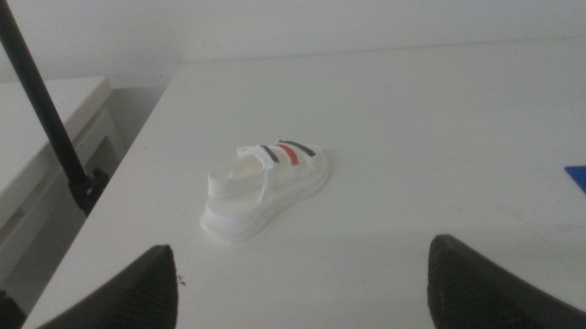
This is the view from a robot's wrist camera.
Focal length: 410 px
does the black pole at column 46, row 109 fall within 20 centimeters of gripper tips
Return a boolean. False
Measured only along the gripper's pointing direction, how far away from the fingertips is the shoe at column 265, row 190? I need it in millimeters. Roughly 196 millimeters
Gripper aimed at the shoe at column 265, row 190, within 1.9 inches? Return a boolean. False
